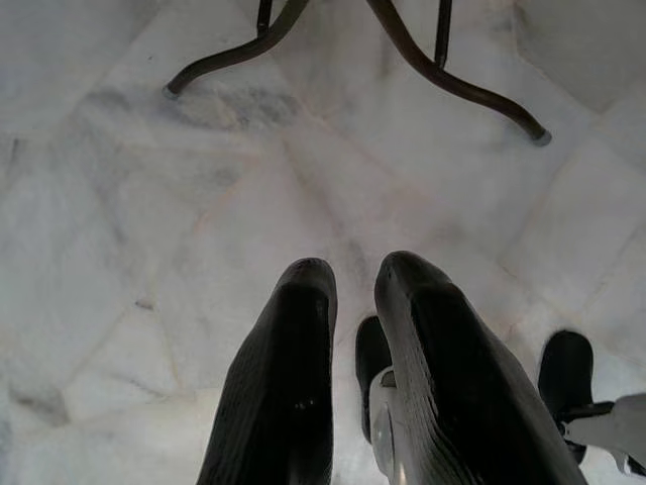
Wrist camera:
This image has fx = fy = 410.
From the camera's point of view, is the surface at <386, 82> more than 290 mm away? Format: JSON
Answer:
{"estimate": true}
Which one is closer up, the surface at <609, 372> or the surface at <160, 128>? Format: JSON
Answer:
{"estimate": "surface at <609, 372>"}
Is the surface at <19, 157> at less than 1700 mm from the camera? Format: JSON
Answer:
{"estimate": true}
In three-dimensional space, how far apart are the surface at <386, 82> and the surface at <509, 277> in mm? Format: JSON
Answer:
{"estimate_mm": 385}
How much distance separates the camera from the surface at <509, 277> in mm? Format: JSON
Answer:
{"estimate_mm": 661}
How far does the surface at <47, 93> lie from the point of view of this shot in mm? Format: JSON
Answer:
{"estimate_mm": 823}
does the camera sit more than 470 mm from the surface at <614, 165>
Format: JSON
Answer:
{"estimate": true}
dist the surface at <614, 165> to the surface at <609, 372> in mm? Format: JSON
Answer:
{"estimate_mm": 330}
